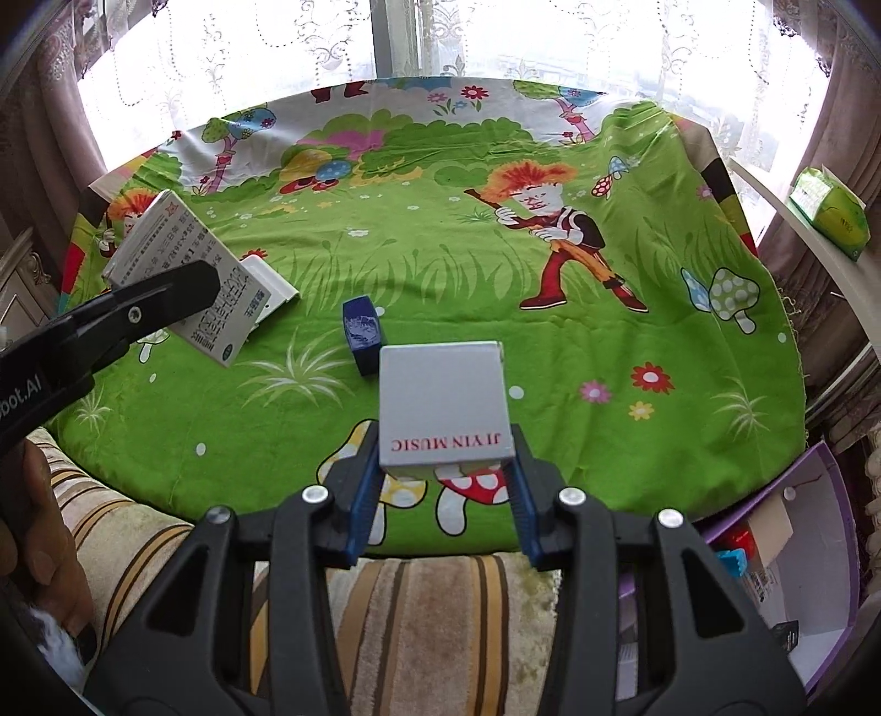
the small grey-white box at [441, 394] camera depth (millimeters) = 104
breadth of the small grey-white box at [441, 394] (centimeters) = 3.9
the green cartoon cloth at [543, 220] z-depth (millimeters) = 345
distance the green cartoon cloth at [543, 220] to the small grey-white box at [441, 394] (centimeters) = 30.5
